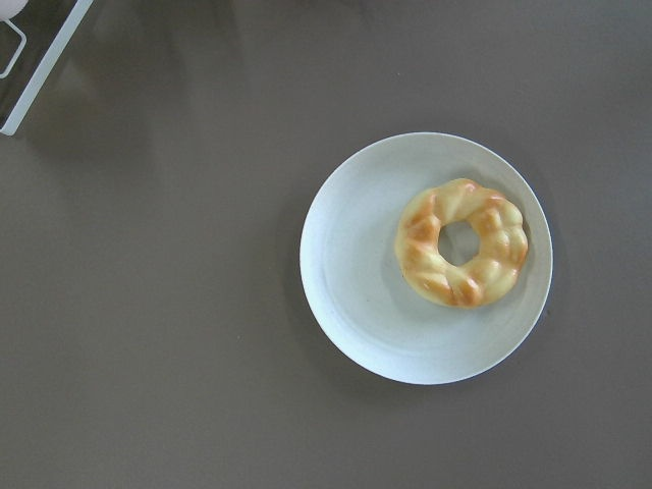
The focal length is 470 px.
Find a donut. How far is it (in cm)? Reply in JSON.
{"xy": [479, 282], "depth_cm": 37.6}
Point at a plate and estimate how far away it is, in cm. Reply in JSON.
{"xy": [411, 340], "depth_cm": 39.4}
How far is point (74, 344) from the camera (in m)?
0.409
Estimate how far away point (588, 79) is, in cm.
40.1
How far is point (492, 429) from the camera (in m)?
0.387
